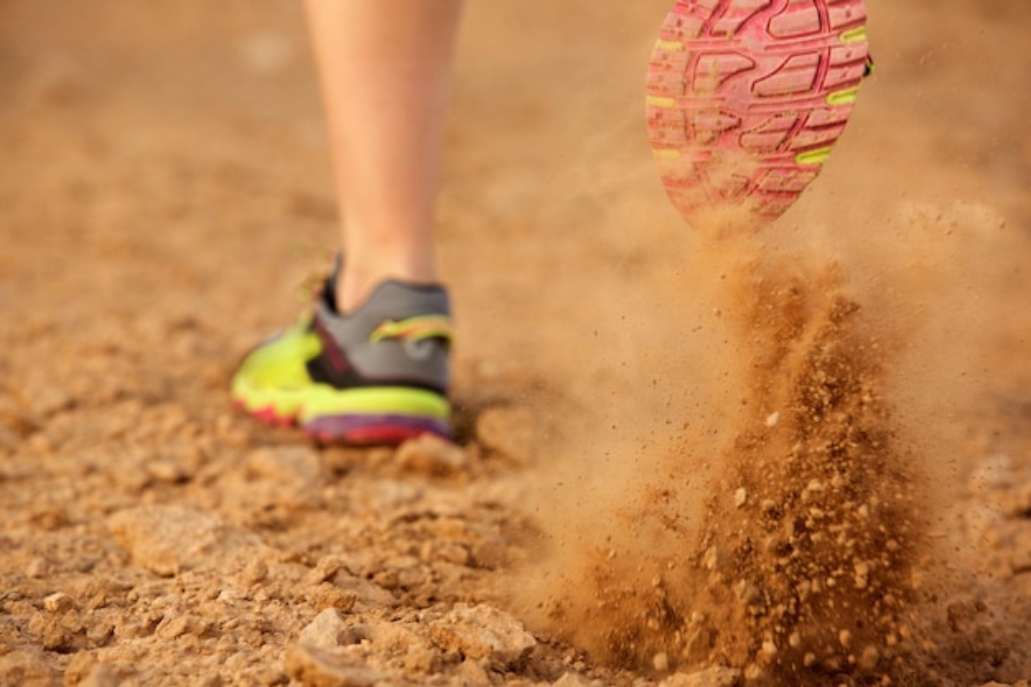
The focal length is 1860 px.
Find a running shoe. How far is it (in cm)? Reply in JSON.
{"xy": [356, 369], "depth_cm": 119.1}
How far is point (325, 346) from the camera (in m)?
1.213
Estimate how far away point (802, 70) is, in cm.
89.2
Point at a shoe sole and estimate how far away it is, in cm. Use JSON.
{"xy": [349, 414], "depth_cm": 118.2}
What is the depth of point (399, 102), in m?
1.155
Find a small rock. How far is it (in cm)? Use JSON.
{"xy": [178, 539], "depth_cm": 101.6}
